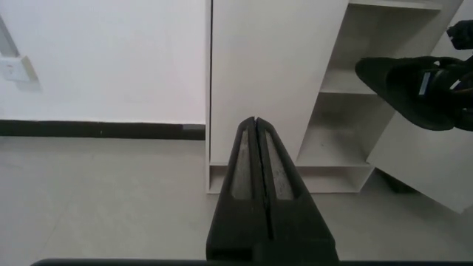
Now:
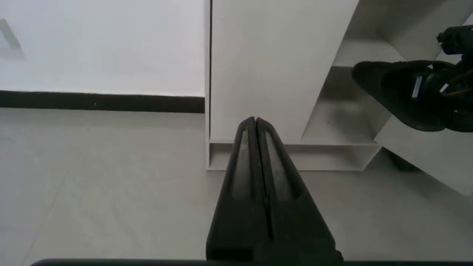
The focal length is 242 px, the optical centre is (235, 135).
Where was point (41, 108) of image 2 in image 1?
[49, 136]
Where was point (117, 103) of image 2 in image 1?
[122, 131]
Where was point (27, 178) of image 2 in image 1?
[32, 203]
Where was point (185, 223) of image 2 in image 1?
[186, 246]
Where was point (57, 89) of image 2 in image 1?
[66, 118]
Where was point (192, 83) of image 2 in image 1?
[192, 111]
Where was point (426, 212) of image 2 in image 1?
[424, 233]
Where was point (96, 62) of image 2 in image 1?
[104, 93]
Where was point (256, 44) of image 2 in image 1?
[250, 74]
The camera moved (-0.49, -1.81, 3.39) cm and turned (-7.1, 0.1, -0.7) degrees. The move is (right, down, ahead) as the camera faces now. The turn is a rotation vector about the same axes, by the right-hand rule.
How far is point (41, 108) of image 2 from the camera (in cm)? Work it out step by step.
Same point in image 1: (49, 136)
Lens distortion: small
Corrected for the turn = (49, 136) rotated by (7.1, -0.1, 0.7) degrees = (47, 104)
Shift in x = 47 - 41 = 6 px, too small to triangulate
Depth by eye ~ 75.8 cm
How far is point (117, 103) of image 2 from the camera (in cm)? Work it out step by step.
Same point in image 1: (122, 131)
Lens distortion: small
Corrected for the turn = (122, 131) rotated by (7.1, -0.1, 0.7) degrees = (121, 99)
Shift in x = 121 - 117 = 4 px, too small to triangulate
Depth by eye ~ 76.6 cm
